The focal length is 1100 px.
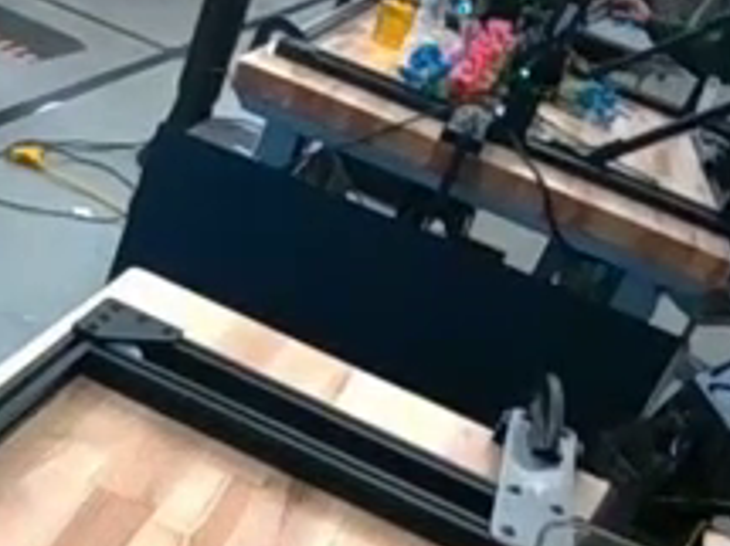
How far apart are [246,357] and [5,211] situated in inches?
89.56

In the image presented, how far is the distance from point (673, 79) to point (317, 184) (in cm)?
97.5

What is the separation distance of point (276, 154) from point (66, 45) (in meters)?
2.984

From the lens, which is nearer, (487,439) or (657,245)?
(487,439)

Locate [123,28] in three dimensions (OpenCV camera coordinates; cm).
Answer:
(-107.6, -107.5, 492.8)

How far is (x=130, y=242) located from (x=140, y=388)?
3.574ft

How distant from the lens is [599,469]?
0.771m

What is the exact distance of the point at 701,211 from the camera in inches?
68.40

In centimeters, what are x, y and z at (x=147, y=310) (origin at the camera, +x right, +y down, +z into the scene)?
(-16.1, 2.7, 80.2)

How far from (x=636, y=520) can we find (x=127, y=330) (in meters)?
0.347

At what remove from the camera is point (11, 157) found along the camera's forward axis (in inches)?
126.12

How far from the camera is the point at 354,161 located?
1719 mm

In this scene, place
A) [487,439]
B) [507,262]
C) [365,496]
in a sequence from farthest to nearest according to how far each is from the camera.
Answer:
1. [507,262]
2. [487,439]
3. [365,496]

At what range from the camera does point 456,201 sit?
66.71 inches

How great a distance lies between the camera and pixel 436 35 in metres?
2.146

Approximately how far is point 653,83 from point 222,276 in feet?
3.442

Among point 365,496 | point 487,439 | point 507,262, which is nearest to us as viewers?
point 365,496

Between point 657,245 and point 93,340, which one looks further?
point 657,245

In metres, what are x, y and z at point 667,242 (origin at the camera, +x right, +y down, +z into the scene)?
(0.412, -0.036, 1.631)

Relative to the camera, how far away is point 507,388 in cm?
163.2

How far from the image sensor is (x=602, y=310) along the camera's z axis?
5.194 feet

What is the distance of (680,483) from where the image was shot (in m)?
0.661
